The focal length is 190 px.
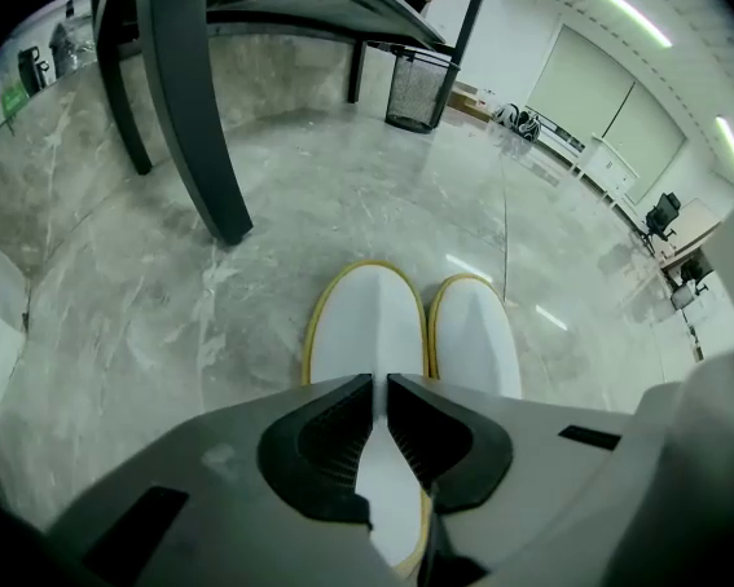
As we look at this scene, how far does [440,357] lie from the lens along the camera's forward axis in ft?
0.494

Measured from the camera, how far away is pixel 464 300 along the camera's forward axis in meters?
0.164

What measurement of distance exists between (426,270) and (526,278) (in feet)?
0.595

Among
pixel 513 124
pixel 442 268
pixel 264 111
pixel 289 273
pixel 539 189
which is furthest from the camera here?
pixel 513 124

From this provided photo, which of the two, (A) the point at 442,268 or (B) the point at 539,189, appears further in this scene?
(B) the point at 539,189

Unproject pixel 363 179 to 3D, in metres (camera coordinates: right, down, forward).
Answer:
(-0.009, -0.205, 0.317)

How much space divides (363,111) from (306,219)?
764mm

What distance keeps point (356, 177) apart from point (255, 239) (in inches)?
8.29

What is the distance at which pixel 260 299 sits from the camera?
0.593 ft

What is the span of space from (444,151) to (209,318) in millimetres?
687

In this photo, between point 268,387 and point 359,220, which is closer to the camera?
point 268,387

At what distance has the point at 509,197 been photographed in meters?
0.405

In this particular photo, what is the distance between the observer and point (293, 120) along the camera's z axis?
0.464 meters

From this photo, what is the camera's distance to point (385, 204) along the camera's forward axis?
11.25 inches

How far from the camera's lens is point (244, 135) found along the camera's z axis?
1.238 ft

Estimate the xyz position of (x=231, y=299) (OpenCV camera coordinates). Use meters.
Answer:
(-0.135, 0.008, 0.175)

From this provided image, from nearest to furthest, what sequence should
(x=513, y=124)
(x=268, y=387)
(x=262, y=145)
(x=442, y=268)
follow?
(x=268, y=387), (x=442, y=268), (x=262, y=145), (x=513, y=124)

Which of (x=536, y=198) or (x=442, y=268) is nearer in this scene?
(x=442, y=268)

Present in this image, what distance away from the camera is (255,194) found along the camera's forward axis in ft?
0.843

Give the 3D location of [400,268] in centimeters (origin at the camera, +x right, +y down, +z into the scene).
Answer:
(4.0, -3.0, 22.7)

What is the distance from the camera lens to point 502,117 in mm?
2189

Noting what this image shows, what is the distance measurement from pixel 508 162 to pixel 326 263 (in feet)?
3.118

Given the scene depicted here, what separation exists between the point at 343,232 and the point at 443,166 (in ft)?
1.231
